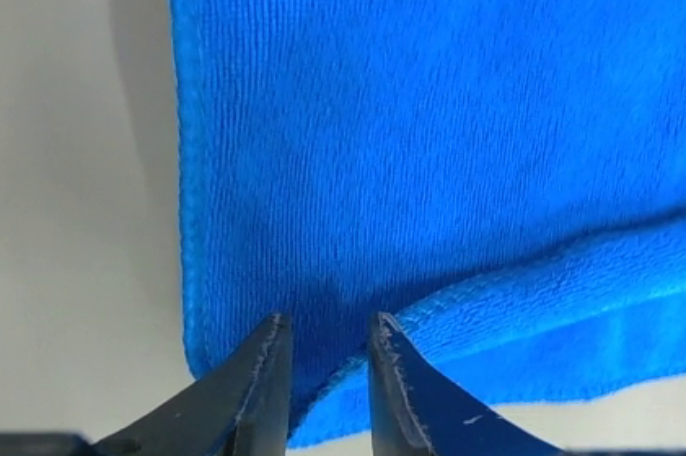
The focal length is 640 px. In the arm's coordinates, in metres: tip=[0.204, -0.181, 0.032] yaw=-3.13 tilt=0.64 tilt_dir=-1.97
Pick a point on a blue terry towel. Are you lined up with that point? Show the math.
Blue terry towel: at (507, 100)
Spot straight below the gripper: (313, 310)
Gap right in the image ≈ 0.053 m
Gap up in the image ≈ 0.050 m
Image right, in the arm's axes = (cos(yaw), sin(yaw)) = (cos(-3.13), sin(-3.13)) = (-1.000, -0.012)
Image up, in the arm's axes = (-sin(yaw), cos(yaw)) = (0.012, -1.000)
Move = gap right * image right + gap up * image up = 0.053 * (-1.000, -0.012) + 0.050 * (0.012, -1.000) = (-0.052, -0.051) m
Target = tip + move = (0.204, -0.181) + (-0.052, -0.051) = (0.152, -0.232) m
Length of the move = sqrt((-0.052)^2 + (-0.051)^2) = 0.073 m
Lined up (within 0.02 m)? 0.073 >= 0.02, so no
